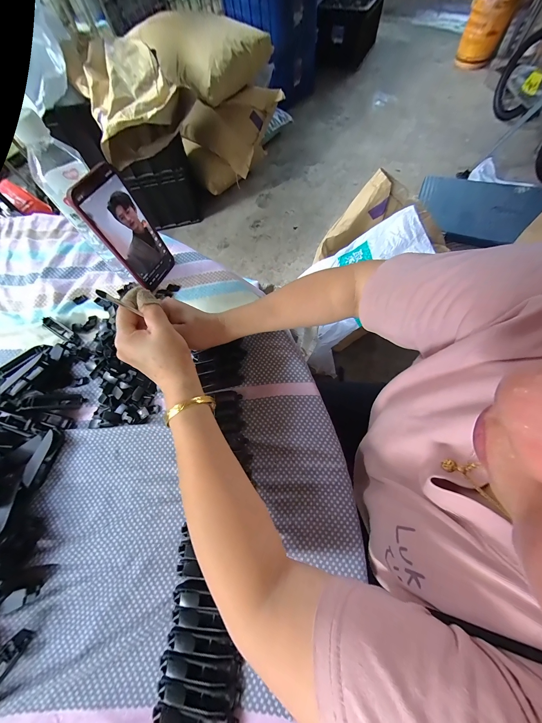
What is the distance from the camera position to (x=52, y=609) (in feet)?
0.899

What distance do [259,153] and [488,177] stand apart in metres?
1.465

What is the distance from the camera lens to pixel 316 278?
340 millimetres

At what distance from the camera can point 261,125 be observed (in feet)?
5.247

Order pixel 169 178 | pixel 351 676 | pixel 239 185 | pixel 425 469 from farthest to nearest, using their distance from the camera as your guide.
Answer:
pixel 239 185 → pixel 169 178 → pixel 425 469 → pixel 351 676

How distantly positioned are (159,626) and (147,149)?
1547mm

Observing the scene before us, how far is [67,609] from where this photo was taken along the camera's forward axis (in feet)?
0.896

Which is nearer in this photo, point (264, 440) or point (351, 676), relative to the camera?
point (351, 676)

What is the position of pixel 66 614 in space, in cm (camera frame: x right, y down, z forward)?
(-21.8, 27.0, 27.1)

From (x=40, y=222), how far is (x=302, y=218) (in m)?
1.427

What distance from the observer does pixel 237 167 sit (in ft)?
5.422

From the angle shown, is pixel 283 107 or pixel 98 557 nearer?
pixel 98 557

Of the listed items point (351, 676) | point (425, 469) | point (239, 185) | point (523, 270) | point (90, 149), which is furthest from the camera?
point (239, 185)

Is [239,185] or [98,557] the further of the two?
[239,185]

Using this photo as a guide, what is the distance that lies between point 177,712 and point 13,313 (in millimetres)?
570

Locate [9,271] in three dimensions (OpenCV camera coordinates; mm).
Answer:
(-484, -167, 470)

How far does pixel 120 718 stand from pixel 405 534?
32.0 centimetres

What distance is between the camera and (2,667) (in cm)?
25.8

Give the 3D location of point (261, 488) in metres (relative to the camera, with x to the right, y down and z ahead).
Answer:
(-0.012, 0.153, 0.306)

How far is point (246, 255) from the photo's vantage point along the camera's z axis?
1.535 metres

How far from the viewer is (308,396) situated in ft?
1.129

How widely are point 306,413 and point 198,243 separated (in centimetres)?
167.3

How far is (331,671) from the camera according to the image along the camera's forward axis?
15.0 cm
